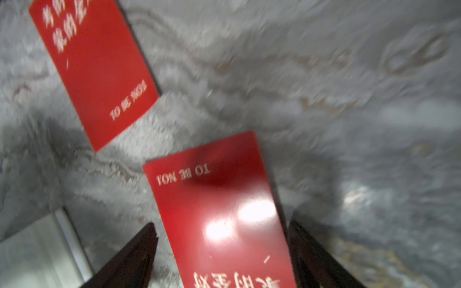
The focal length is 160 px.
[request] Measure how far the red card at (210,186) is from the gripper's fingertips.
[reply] 0.029 m
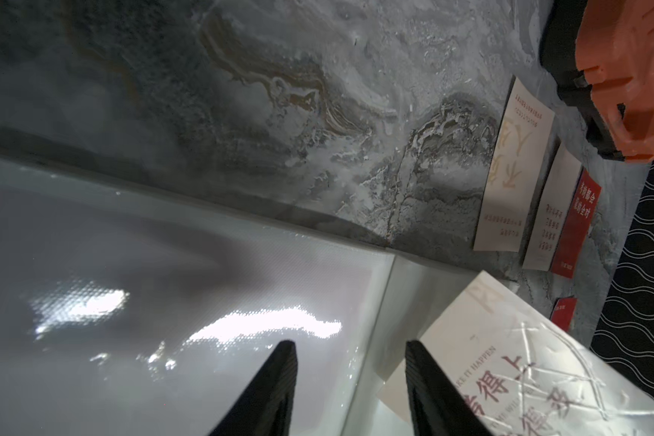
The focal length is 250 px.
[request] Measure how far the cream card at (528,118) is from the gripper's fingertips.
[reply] 0.262 m
